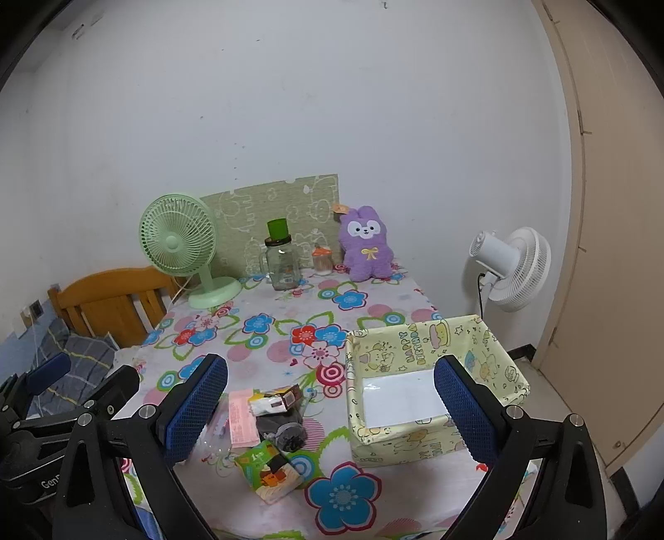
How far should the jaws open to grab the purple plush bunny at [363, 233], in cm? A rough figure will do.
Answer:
12 centimeters
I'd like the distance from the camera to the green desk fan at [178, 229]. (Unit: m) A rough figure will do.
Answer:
0.51 meters
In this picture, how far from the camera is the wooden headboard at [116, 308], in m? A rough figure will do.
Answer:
0.79 meters
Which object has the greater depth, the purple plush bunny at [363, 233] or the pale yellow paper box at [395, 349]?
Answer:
The purple plush bunny
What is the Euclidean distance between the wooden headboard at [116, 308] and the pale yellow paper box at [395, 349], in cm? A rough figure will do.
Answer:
108 centimeters
